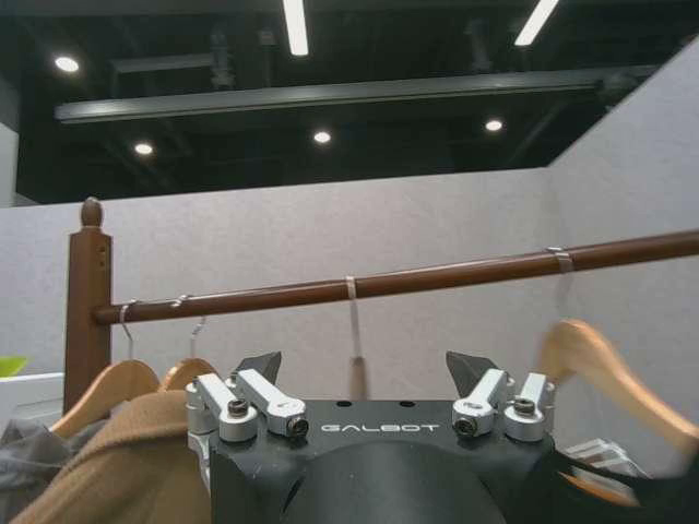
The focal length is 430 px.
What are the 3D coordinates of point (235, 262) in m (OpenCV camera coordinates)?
(-0.559, -0.011, 2.193)

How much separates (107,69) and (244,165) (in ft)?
5.710

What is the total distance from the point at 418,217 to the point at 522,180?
1.949 ft

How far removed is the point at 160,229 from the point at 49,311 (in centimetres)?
72.3

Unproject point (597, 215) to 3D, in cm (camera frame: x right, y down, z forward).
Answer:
(112.5, -21.8, 188.7)

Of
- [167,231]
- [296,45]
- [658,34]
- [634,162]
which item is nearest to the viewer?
[634,162]

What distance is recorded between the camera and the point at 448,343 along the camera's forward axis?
80.91 inches

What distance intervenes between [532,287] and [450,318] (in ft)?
1.416

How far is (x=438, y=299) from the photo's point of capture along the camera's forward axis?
2.103 m

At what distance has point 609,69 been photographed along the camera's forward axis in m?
3.772

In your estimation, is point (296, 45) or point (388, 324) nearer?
point (388, 324)

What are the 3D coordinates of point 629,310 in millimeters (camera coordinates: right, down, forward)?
(1173, 189, 1745)

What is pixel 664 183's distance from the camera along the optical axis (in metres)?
1.508

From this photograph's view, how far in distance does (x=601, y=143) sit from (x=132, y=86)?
436.4cm

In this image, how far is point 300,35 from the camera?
341.0 cm

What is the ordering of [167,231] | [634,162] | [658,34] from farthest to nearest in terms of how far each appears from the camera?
1. [658,34]
2. [167,231]
3. [634,162]

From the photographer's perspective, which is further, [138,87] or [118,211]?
[138,87]

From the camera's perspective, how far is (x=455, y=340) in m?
2.070

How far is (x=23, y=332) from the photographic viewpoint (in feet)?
7.230

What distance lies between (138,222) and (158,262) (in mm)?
255

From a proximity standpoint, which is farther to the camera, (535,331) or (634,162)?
(535,331)

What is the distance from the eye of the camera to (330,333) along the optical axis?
6.848 ft

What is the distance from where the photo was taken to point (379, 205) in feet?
7.351
